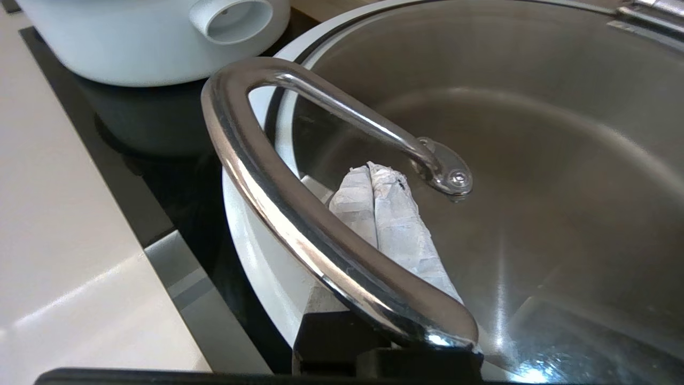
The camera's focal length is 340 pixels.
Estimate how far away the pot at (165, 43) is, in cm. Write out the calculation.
Actual size ≈ 25.9 cm
Edge pixels: (47, 43), (272, 43)
Size in the image = 272 - 47 = 225 px
Distance from the camera = focal length * actual size / size in the image = 340 * 25.9 / 225 = 39.1 cm
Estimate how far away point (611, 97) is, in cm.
30.2
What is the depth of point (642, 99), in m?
0.290
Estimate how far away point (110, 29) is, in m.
0.349
